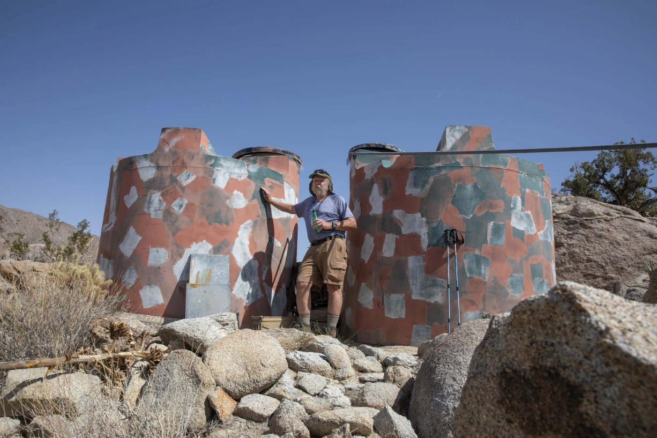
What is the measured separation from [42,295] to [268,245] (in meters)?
3.13

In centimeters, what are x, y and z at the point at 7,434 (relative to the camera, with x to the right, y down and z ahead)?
(-209, 140, 344)

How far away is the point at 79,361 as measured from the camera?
13.1 feet

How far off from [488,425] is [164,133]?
20.8 ft

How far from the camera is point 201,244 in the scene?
22.3 ft

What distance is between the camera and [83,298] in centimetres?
497

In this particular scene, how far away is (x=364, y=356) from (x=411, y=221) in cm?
210

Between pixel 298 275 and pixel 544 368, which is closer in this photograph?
pixel 544 368

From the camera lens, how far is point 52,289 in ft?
16.5

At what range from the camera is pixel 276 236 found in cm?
751

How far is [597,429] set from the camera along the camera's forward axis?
1.32 m

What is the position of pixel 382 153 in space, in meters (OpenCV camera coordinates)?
(0.54, -0.65, 5.23)

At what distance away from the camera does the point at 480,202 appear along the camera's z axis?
659 centimetres

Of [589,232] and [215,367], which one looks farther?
[589,232]

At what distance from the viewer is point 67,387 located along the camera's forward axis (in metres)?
3.74

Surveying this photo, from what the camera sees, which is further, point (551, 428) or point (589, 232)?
point (589, 232)

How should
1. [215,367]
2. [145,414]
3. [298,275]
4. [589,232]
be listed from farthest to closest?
[589,232] > [298,275] > [215,367] > [145,414]

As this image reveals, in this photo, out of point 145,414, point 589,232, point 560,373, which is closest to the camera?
point 560,373

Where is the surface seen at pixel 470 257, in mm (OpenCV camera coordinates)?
(1733, 470, 6434)

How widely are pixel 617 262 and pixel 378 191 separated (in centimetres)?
529

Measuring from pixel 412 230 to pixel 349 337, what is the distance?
1.64 metres

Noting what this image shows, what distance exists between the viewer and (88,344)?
470 centimetres

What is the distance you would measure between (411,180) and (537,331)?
534 centimetres
